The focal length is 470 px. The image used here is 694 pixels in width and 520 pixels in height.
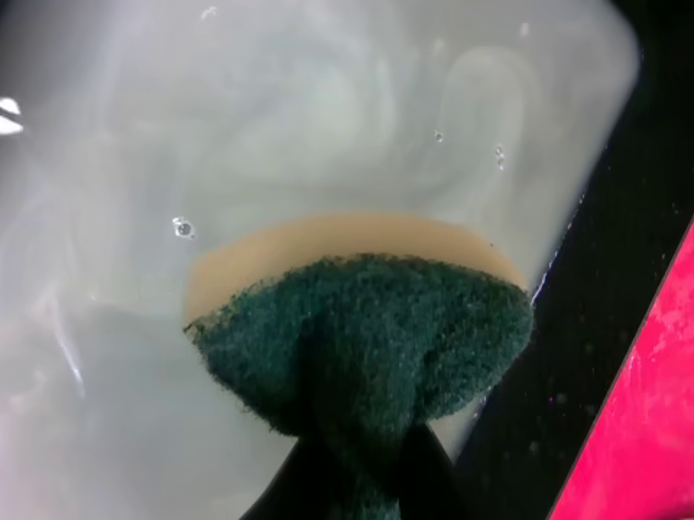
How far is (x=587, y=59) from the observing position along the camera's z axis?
0.526ft

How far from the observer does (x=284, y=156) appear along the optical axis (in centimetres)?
13.1

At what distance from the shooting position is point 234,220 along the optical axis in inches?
5.11

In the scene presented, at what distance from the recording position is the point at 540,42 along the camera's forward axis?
15.3 cm

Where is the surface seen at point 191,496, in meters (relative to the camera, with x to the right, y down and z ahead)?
(-0.046, 0.070, 0.139)

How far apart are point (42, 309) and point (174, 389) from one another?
0.126 ft

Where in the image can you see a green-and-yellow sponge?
(357, 347)

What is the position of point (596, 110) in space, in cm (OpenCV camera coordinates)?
(9.1, -5.4, 16.5)

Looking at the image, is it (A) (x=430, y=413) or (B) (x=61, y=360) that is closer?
(A) (x=430, y=413)

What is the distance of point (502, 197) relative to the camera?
158 mm

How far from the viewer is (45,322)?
0.119 meters

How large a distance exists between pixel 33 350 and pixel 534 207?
15.6 cm

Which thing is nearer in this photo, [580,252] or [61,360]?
[61,360]

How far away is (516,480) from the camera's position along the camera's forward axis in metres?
0.147

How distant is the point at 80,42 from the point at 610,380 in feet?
0.549

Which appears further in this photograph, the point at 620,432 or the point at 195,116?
the point at 620,432

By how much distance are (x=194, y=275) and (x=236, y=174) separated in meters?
0.030

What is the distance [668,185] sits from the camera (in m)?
0.145
